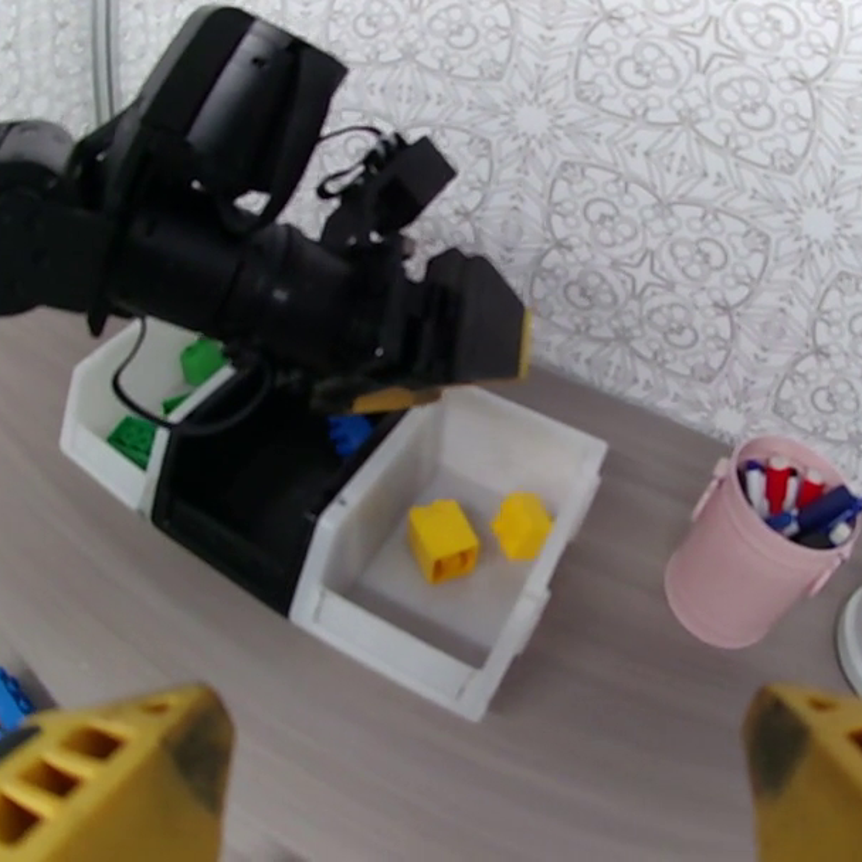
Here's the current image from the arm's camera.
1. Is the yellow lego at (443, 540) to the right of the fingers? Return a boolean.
false
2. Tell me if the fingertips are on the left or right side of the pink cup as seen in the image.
left
